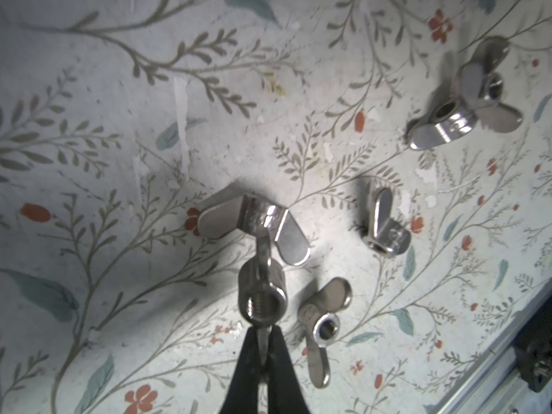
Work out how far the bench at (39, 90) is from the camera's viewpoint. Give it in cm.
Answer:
8.1 centimeters
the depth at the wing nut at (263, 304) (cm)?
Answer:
8.3 centimeters
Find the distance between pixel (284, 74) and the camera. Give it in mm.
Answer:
116 millimeters
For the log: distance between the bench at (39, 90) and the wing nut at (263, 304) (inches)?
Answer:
4.4 inches
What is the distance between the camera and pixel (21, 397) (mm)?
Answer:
92 millimeters
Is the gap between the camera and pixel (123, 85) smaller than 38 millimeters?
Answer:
No
